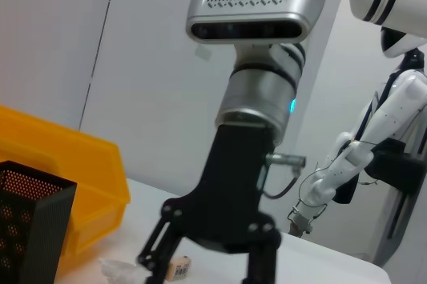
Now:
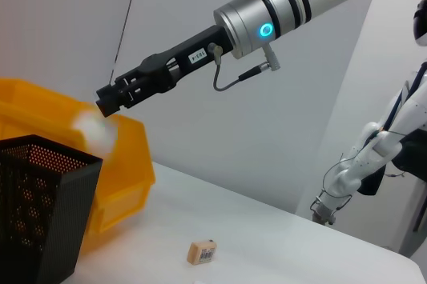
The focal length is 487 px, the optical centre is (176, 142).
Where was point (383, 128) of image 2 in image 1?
[355, 138]
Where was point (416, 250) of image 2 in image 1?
[391, 257]
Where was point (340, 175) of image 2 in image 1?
[315, 185]
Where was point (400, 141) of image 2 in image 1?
[372, 150]
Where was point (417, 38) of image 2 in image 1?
[385, 50]
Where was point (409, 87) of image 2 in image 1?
[379, 97]
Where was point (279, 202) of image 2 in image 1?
hidden
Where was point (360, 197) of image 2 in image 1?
[335, 205]
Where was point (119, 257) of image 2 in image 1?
[96, 276]
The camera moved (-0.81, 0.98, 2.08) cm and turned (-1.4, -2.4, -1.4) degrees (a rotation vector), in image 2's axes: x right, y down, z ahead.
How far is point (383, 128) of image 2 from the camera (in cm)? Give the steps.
In image 1: (355, 138)
Lens distortion: small
With the camera's turn undone = (355, 138) rotated by (1.4, 2.4, 1.4) degrees = (379, 131)
Parallax in x = 379 - 383 = -4 px, too small to triangulate
Depth by eye ~ 198.7 cm
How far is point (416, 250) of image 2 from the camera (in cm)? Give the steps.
In image 1: (391, 257)
Lens distortion: small
With the camera's turn undone = (391, 257) rotated by (1.4, 2.4, 1.4) degrees = (412, 252)
Parallax in x = 412 - 416 = -4 px, too small to triangulate
Depth by eye ~ 194.0 cm
